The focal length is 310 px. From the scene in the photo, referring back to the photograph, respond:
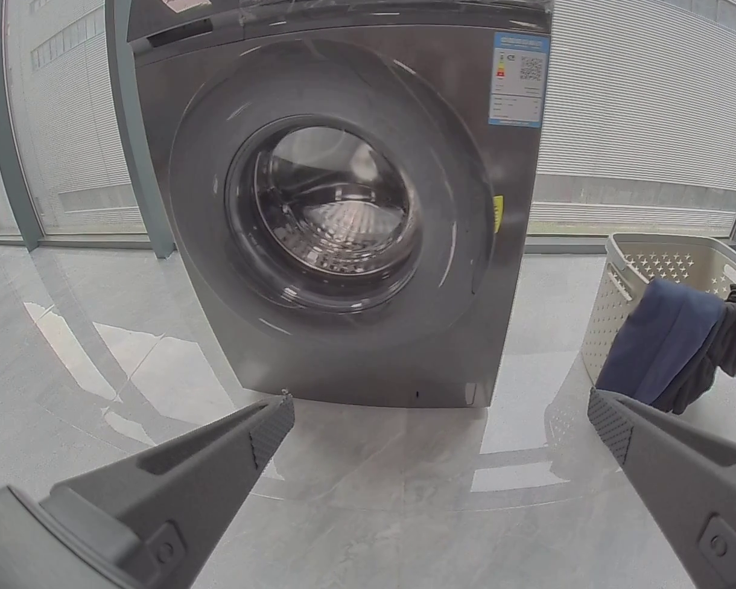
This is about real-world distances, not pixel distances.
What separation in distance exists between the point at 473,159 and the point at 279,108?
0.855ft

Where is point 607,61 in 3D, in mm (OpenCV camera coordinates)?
(845, -833, 722)

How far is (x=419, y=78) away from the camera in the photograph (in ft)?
1.000

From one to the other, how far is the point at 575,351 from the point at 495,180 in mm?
651

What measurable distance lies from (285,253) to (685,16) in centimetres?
163.9

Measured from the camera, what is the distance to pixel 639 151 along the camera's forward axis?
890 mm

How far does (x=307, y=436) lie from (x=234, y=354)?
0.237m

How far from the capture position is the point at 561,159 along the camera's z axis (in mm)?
991

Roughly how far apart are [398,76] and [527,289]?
0.900m

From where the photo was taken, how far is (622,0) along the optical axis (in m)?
0.561

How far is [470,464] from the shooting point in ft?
1.922

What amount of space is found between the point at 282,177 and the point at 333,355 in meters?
0.342

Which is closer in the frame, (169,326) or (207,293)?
(207,293)

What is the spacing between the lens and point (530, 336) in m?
0.832

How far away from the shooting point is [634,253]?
58.2 cm

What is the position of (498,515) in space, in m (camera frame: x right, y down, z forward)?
(0.215, 0.419, 0.495)

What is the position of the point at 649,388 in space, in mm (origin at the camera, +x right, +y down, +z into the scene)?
(495, 197, 427)

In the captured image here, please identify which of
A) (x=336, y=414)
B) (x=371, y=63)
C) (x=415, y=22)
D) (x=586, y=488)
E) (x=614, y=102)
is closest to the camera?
(x=415, y=22)

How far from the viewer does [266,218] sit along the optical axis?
503 mm

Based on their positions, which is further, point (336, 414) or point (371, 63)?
point (336, 414)

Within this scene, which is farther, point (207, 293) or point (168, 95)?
point (207, 293)

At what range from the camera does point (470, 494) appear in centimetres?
53.8

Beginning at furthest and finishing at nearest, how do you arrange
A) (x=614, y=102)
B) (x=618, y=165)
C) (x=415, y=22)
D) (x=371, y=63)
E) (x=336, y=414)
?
1. (x=618, y=165)
2. (x=614, y=102)
3. (x=336, y=414)
4. (x=371, y=63)
5. (x=415, y=22)
